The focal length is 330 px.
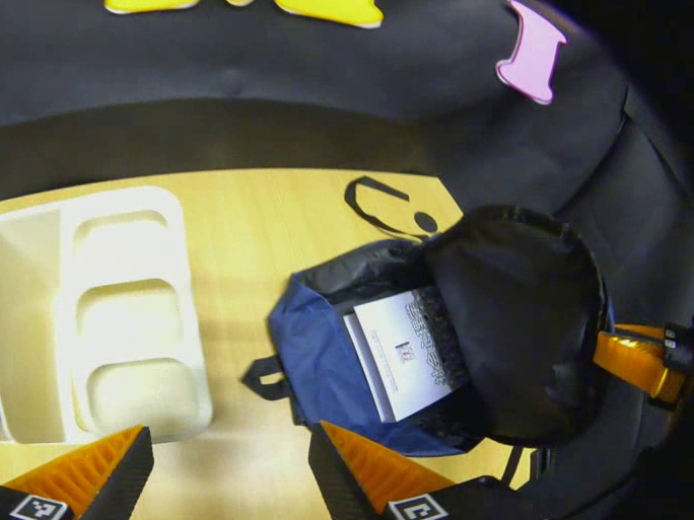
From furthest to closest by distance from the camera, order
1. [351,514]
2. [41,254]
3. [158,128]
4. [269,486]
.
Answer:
[158,128] → [269,486] → [41,254] → [351,514]

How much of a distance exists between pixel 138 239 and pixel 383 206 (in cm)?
46.8

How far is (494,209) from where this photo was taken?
0.897ft

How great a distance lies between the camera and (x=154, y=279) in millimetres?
217

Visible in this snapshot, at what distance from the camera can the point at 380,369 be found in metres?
0.36

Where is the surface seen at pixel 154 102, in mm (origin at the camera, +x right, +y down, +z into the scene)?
(-226, -250, 330)

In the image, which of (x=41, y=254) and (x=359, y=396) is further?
(x=359, y=396)

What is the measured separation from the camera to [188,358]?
0.670ft

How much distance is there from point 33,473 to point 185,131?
1.586 feet

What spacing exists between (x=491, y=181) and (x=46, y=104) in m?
0.80

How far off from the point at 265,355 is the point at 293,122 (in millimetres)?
384

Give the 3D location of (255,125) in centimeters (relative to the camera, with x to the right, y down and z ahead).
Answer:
(-12.0, -23.4, 43.8)

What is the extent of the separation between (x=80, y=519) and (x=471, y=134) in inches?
28.28

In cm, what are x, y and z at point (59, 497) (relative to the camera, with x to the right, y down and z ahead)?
(-7.6, 8.0, 4.0)

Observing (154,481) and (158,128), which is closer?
(154,481)

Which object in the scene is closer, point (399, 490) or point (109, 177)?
point (399, 490)

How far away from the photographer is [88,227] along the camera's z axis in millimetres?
202

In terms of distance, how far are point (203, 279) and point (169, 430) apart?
25.7cm

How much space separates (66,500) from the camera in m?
0.04

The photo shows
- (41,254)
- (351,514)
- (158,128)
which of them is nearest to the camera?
(351,514)

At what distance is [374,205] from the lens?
607 mm

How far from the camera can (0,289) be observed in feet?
0.51

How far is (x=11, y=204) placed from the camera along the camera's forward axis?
318 millimetres
